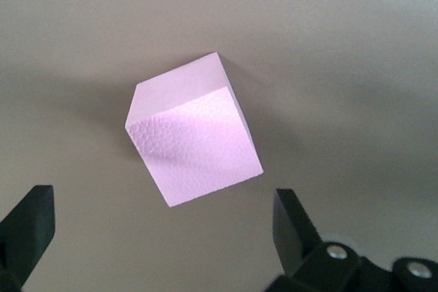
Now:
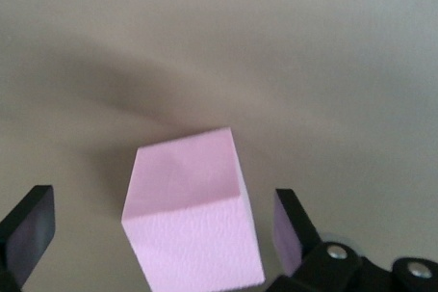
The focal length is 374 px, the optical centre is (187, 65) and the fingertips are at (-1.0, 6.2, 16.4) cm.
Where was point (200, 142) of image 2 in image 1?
[191, 66]
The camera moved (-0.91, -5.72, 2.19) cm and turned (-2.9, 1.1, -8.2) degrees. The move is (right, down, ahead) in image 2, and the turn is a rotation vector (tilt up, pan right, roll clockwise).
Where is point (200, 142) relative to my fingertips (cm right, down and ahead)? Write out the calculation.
In image 1: (191, 66)
Lens distortion: small
Corrected for the turn = (191, 66) rotated by (2.9, -1.1, 8.2) degrees = (185, 47)
Parallax in y = 47 - 142 = -95 px
Pixels from centre = 47 - 65 = -18 px
Depth = (focal length * move down - pixels from centre * move ahead) / parallax = (374 * (-5.72) - (-18) * 2.19) / (-95) = (-2139.28 - (-39.42)) / (-95) = -2099.86 / (-95) = 22.1 cm
Right of the camera = (x - centre x) * depth / focal length = (200 - 187) * 22.1 / 374 = 0.8 cm
Down from the camera = (y - centre y) * depth / focal length = (142 - 65) * 22.1 / 374 = 4.5 cm
Offset = (right, down, depth) - fingertips = (0.8, 4.5, 22.1) - (-1.0, 6.2, 16.4) = (1.8, -1.7, 5.7) cm
Is that point where the fingertips would close? no
